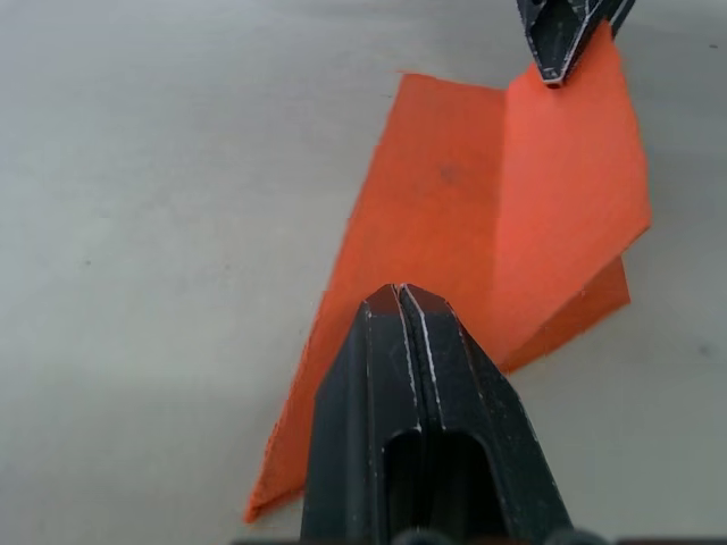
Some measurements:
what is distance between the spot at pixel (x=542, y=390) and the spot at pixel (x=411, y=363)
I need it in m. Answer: 0.044 meters.
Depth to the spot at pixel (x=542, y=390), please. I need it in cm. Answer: 9.5 centimeters.
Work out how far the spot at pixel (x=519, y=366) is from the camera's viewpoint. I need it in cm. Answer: 9.7 centimeters.
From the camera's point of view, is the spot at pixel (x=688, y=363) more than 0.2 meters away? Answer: No.
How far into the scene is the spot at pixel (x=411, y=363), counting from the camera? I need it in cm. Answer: 6.7 centimeters.
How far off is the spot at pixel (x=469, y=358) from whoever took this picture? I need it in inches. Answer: 2.7 inches.
